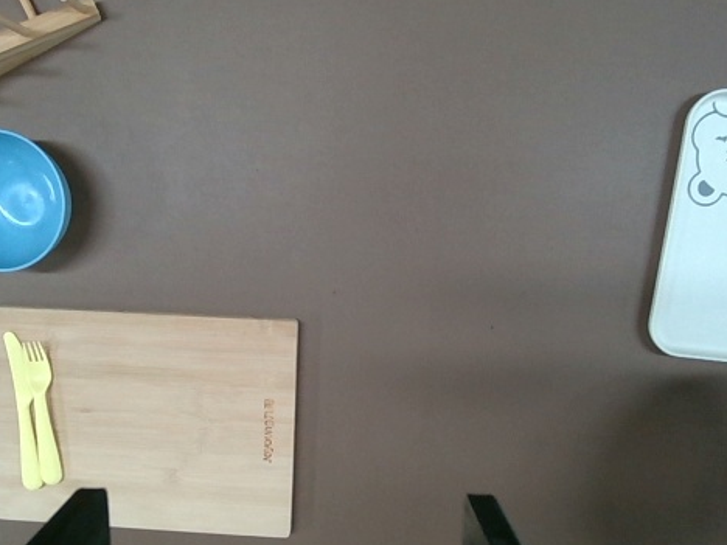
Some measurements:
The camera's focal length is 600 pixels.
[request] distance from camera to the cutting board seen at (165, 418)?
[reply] Roughly 619 millimeters from the viewpoint.
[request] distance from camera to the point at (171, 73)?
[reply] Roughly 598 millimeters from the viewpoint.
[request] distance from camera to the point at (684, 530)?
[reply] Roughly 661 millimeters from the viewpoint.
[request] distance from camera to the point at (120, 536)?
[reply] Roughly 640 millimeters from the viewpoint.
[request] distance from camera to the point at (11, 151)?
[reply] Roughly 569 millimeters from the viewpoint.
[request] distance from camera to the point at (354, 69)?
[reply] Roughly 604 millimeters from the viewpoint.
